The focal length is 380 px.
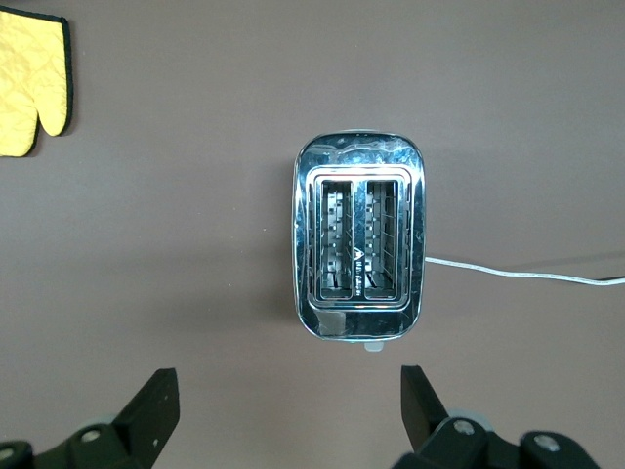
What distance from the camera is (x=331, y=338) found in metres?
0.45

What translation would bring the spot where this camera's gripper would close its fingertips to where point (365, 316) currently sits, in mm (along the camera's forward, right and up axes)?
(282, 71, -35)

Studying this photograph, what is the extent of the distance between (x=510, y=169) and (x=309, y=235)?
0.38 meters

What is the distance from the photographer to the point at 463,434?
101mm

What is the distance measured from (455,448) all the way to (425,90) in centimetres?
59.0

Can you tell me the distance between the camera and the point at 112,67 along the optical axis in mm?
603

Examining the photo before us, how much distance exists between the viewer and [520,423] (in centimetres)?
64.5

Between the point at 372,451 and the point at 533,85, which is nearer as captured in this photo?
the point at 533,85

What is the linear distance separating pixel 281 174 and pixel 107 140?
291 millimetres

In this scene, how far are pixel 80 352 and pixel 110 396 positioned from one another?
9.4 centimetres

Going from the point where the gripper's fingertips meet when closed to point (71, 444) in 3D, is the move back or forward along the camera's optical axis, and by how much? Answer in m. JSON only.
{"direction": "back", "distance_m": 0.065}

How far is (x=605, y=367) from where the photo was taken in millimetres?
631

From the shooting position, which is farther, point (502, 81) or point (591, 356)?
point (591, 356)

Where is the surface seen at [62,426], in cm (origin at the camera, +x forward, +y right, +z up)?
(66.6, -45.0, -33.9)

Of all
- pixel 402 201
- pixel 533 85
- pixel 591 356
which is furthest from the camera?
pixel 591 356

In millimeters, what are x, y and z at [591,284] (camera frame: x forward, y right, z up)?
(617, 456, -80)

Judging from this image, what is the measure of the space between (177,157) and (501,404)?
0.69m

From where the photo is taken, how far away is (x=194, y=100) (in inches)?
23.83

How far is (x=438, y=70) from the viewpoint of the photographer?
1.938 feet

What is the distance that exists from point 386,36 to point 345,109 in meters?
0.13

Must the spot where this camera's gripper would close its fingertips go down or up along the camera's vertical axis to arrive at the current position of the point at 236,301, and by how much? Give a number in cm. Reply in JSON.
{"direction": "down", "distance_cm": 5.0}

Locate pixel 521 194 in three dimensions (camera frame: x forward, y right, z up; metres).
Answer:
(0.606, 0.334, 0.066)

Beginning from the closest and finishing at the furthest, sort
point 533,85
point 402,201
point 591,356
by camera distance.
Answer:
point 402,201 < point 533,85 < point 591,356

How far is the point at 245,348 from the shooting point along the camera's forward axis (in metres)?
0.65

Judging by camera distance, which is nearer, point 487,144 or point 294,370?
point 487,144

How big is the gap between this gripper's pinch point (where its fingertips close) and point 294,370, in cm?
51.3

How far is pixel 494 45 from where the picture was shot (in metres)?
0.58
